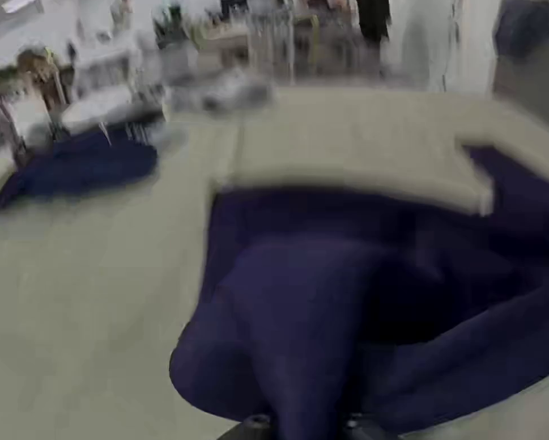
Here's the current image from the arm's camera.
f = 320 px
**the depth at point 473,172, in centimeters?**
About 48.0 centimeters.

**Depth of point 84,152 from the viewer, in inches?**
It's 20.9 inches away.

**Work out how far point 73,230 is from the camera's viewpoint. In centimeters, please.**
It's 41.8 centimeters away.

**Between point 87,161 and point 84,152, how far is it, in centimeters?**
It comes to 3.7 centimeters.

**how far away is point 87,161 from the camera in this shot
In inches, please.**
20.1 inches from the camera.

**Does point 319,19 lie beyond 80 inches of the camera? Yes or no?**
yes

